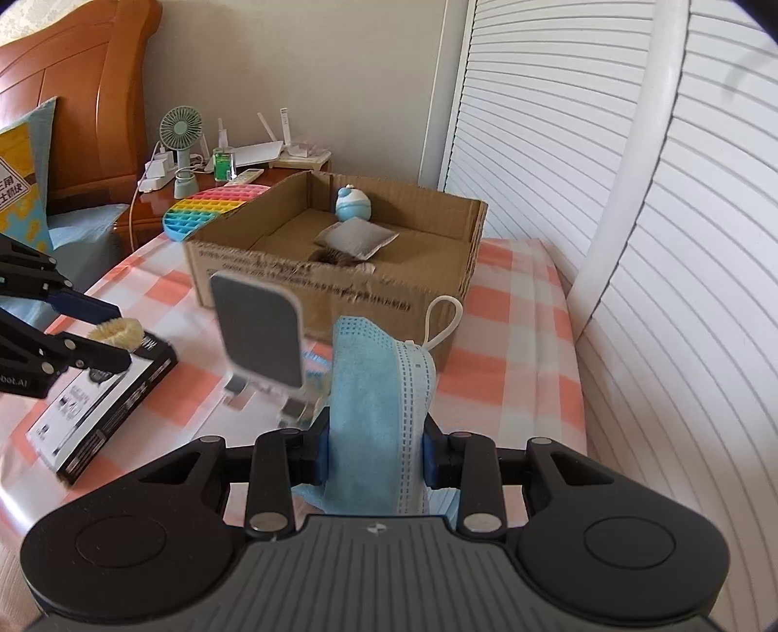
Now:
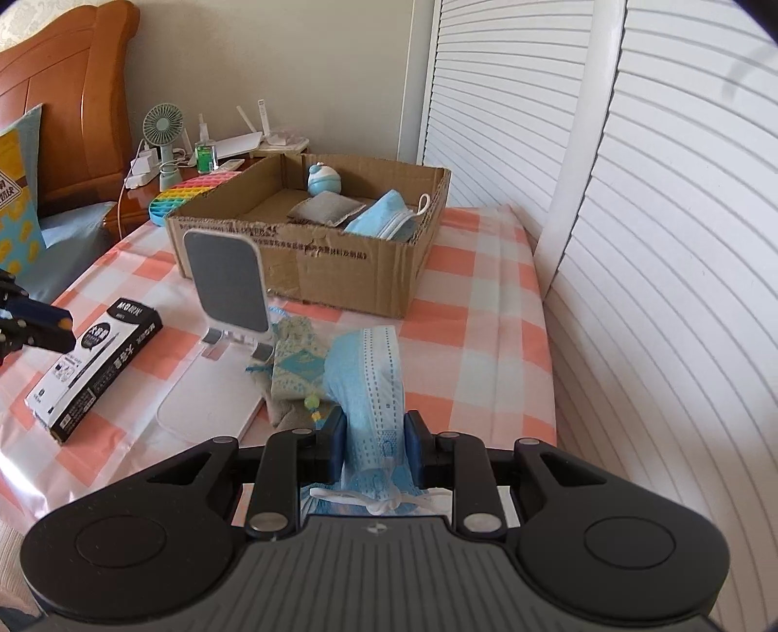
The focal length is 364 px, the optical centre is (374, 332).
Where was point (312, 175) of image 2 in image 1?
[341, 199]
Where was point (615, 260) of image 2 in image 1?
[654, 316]
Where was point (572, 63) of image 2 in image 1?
[617, 99]
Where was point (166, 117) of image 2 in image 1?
[184, 121]
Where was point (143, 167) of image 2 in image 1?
[158, 171]
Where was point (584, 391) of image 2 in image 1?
[609, 442]
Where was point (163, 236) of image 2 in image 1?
[178, 254]
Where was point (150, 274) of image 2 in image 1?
[164, 298]
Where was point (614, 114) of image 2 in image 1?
[665, 162]
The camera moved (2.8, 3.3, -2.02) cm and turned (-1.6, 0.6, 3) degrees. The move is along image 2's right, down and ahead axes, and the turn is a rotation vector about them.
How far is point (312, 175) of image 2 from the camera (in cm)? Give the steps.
Same point in image 1: (341, 199)
Lens distortion: too large to triangulate
Depth ~ 45.3 cm
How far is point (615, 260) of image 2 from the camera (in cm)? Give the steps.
Same point in image 1: (654, 316)
Lens distortion: too large to triangulate
Depth ~ 29.1 cm
